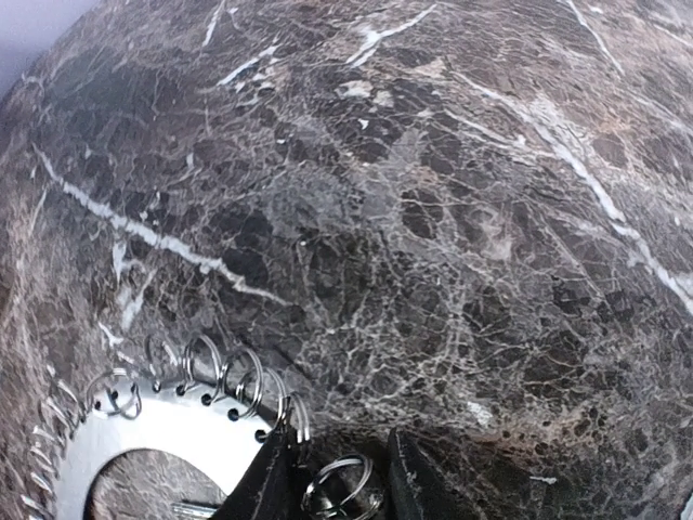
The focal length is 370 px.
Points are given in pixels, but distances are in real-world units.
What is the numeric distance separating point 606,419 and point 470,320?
0.180 feet

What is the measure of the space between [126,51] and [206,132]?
0.172 metres

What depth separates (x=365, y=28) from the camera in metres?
0.170

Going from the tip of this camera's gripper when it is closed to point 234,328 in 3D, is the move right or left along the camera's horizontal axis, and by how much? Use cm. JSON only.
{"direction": "left", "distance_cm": 3.5}

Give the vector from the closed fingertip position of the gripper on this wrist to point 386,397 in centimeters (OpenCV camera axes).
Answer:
(1.4, -1.2, 0.9)

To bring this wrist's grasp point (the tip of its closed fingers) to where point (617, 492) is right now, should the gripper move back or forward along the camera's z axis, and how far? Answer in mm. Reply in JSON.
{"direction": "back", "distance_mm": 20}

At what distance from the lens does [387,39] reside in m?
0.163

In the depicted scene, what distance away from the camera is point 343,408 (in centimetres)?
10.4

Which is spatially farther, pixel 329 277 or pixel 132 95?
pixel 132 95

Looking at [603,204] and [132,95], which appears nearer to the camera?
[603,204]

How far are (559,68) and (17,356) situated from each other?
0.309 metres

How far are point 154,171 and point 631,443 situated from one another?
0.725 ft

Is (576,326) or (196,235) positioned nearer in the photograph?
(576,326)

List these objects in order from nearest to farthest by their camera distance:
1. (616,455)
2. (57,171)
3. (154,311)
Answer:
(616,455)
(154,311)
(57,171)

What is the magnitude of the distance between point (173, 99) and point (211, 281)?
4.82 inches

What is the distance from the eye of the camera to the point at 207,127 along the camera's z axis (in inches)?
6.54

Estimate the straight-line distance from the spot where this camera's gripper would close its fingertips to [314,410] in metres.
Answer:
0.016

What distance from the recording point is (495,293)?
10.7 centimetres

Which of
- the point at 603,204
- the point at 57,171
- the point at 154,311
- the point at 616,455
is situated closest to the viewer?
the point at 616,455

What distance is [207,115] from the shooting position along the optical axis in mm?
170

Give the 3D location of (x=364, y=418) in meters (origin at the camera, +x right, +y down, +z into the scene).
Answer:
(0.008, 0.046, 0.102)

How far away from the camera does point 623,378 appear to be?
86 millimetres

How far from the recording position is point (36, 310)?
15.2cm

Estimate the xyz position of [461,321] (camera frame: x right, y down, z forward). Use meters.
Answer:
(0.038, 0.018, 0.106)

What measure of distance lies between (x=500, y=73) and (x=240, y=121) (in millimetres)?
121

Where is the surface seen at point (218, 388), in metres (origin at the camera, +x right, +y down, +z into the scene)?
(-0.040, 0.043, 0.115)

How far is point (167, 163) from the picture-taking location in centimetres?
16.4
